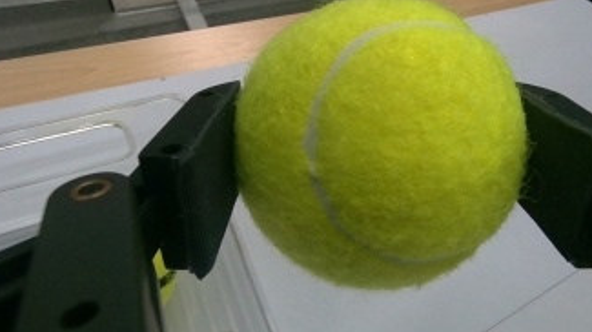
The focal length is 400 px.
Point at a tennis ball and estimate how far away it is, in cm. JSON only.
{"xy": [381, 148], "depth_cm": 7.8}
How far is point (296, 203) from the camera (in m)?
0.09
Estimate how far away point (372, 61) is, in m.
0.08
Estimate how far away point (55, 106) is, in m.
0.32
